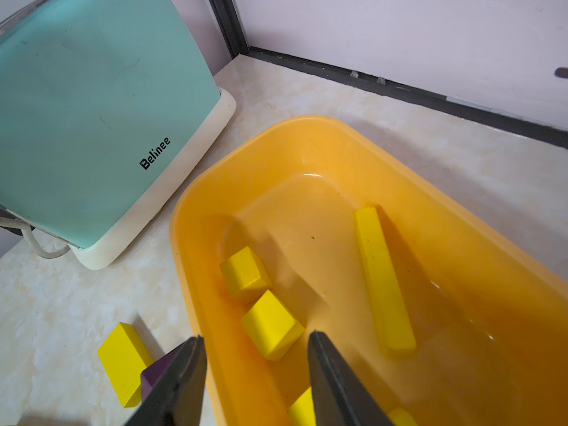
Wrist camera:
### Does the left side of the frame lie nearer to the orange-yellow tub seen at (508, 368) than the right side does? Return JSON.
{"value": "no"}

### Suppose the image is cut in two down the middle and only the right piece is saved. Is the part of the orange-yellow tub seen at (508, 368) in the saved piece? Return JSON.
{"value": "yes"}

